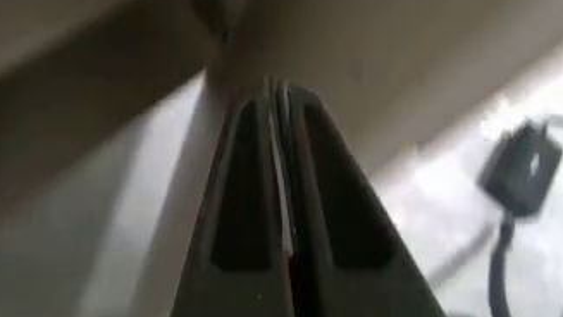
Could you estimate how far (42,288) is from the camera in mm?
665

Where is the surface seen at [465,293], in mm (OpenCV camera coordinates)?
(300, 220, 964)

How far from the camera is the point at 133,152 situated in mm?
807

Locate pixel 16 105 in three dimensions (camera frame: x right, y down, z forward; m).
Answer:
(-0.269, -0.053, 0.550)

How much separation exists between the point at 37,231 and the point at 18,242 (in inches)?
1.02

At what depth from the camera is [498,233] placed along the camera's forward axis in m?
1.06

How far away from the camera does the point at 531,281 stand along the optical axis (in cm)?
105.3

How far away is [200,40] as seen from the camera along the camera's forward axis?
0.69m

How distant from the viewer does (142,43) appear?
65.0 cm

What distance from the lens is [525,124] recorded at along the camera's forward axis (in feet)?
3.92

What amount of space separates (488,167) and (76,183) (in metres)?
0.77

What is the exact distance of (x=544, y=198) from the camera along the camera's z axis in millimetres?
1170

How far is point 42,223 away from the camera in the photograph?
0.70 metres

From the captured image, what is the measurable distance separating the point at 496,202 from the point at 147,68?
0.74 meters

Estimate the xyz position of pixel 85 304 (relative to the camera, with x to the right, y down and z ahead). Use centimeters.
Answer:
(-24.2, 17.8, 68.5)
